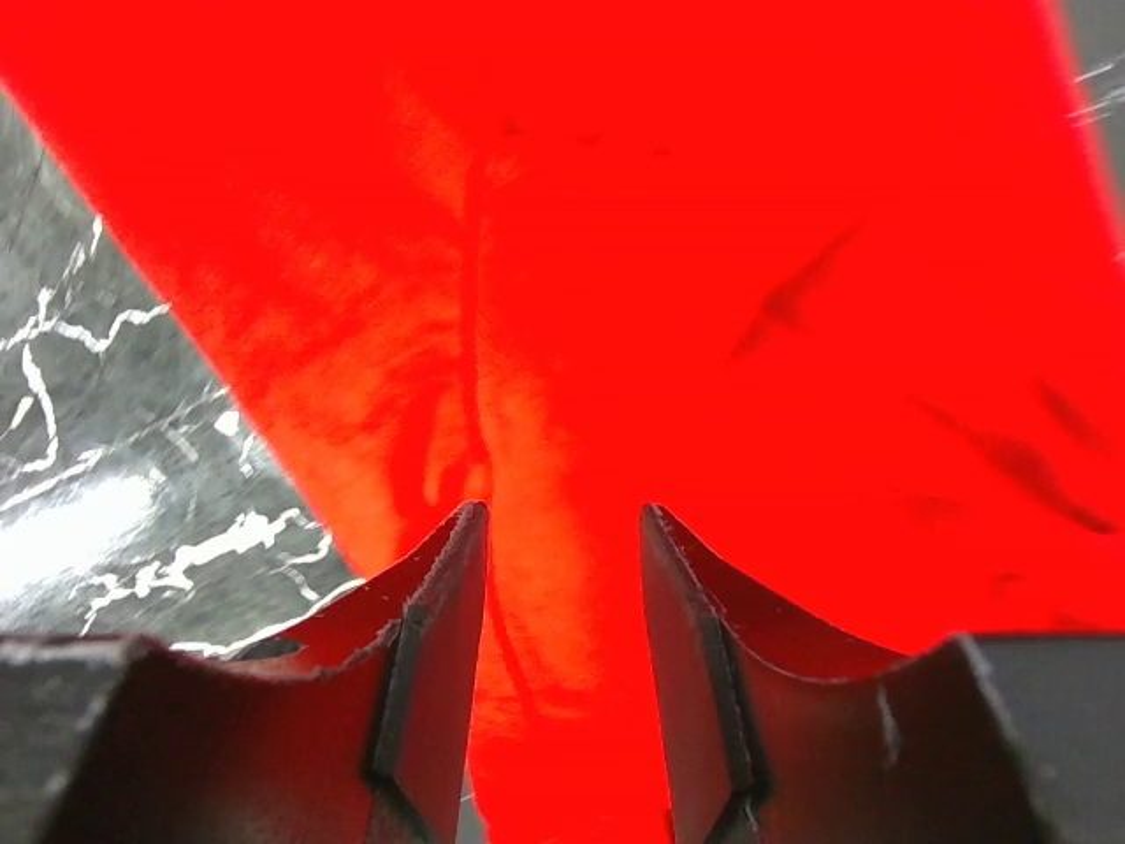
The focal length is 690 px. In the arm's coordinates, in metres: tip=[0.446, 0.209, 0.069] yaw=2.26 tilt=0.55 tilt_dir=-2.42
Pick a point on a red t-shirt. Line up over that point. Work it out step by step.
Red t-shirt: at (704, 264)
Where the gripper would land: (566, 439)
Gap right in the picture ≈ 0.037 m
Gap up in the picture ≈ 0.050 m
Picture right, in the arm's axes = (cos(yaw), sin(yaw)) = (cos(2.26), sin(2.26)) = (-0.636, 0.772)
Picture up, in the arm's axes = (-sin(yaw), cos(yaw)) = (-0.772, -0.636)
Move = gap right * picture right + gap up * picture up = 0.037 * (-0.636, 0.772) + 0.050 * (-0.772, -0.636) = (-0.062, -0.003) m
Goal = tip + move = (0.446, 0.209) + (-0.062, -0.003) = (0.384, 0.206) m
Length of the move = sqrt((-0.062)^2 + (-0.003)^2) = 0.062 m
Lined up to begin with (within 0.02 m)? 0.062 >= 0.02, so no
